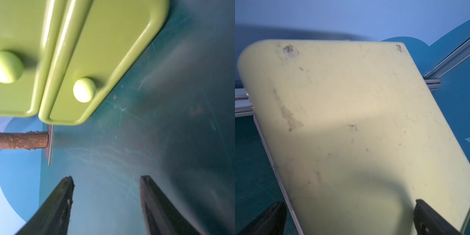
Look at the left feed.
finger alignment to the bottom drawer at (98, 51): Left: 0.9 centimetres, up: 8.2 centimetres.
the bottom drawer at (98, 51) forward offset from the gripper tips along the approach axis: 6.3 centimetres.
